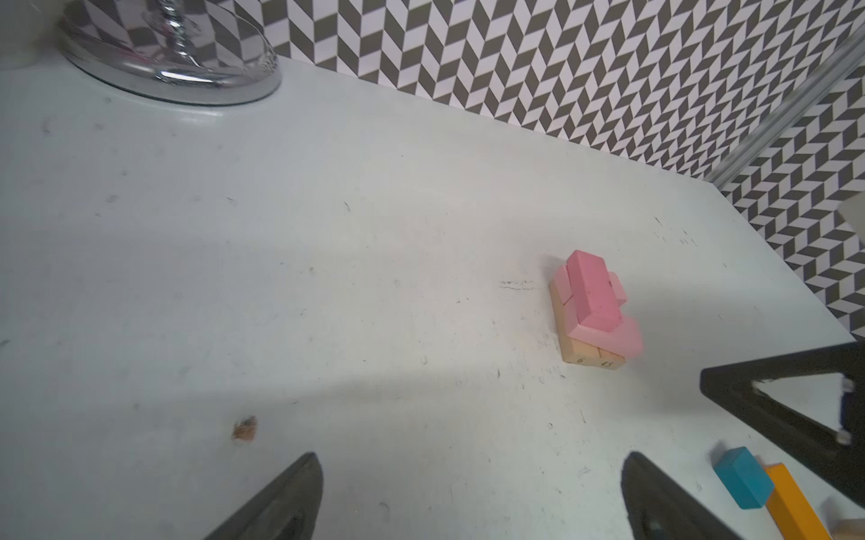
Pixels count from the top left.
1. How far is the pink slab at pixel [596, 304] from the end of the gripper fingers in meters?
0.170
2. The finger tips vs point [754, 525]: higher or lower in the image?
higher
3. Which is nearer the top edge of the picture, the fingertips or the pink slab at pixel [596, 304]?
the pink slab at pixel [596, 304]
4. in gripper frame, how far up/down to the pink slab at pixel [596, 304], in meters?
down by 0.021
